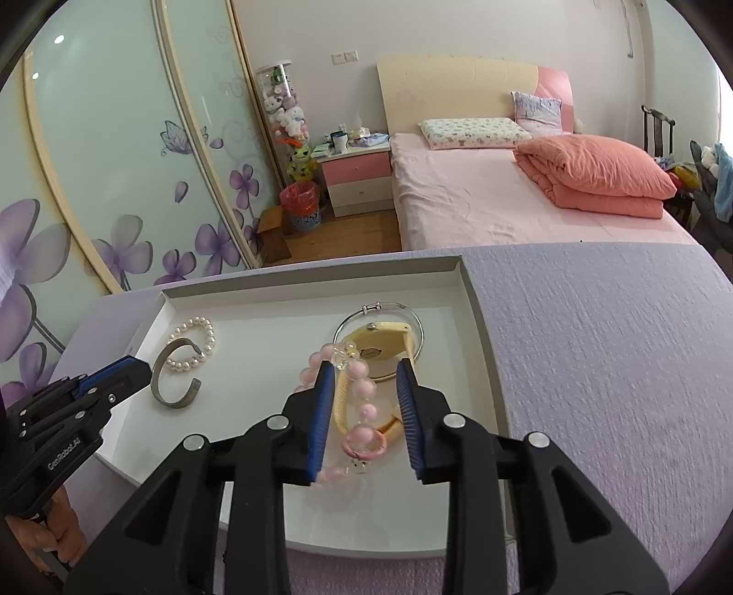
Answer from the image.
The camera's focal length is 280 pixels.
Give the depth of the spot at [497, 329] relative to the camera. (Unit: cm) It's 20.4 cm away.
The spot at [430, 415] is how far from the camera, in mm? Maybe 84 mm.
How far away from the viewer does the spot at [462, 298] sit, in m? I'd estimate 0.215 m.
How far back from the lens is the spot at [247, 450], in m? 0.064 m.
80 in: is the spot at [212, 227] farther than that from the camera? no
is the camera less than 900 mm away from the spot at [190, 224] no
